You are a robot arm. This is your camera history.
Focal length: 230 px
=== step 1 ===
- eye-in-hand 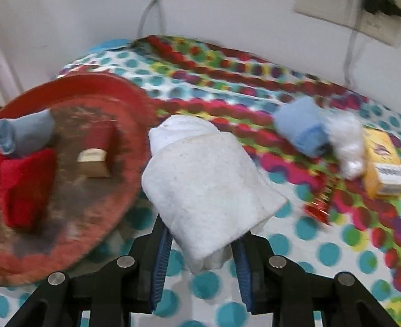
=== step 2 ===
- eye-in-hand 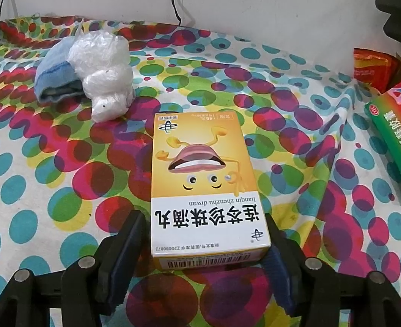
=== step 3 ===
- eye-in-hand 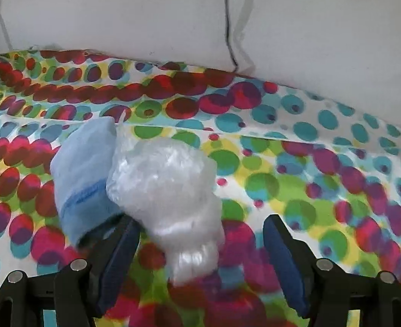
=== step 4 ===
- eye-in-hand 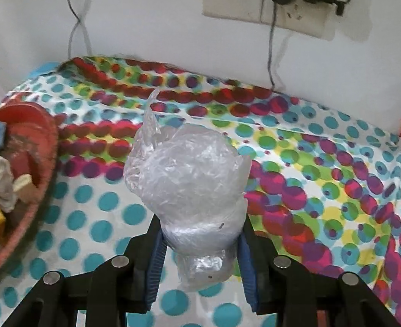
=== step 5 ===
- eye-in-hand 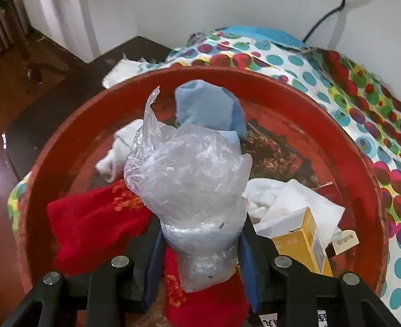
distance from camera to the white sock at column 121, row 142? Approx. 0.190 meters
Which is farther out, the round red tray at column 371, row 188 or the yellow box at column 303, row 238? The round red tray
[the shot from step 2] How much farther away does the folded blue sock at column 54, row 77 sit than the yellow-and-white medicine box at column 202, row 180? Approx. 0.050 meters
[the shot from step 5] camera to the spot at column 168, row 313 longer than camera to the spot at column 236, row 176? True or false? True
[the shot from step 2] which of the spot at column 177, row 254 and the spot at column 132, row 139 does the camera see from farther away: The spot at column 132, row 139
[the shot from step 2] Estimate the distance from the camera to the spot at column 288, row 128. Approx. 0.182 meters
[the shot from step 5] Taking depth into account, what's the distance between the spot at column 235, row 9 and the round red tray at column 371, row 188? Approx. 0.398 meters
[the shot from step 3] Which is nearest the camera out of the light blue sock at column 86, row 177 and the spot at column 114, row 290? The spot at column 114, row 290
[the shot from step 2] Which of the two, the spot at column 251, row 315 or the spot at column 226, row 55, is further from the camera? The spot at column 226, row 55
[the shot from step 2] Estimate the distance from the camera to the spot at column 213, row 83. Approx. 0.213 meters
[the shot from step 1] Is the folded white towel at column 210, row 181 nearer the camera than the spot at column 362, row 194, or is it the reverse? The folded white towel at column 210, row 181
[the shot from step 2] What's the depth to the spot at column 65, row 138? Approx. 0.161 meters
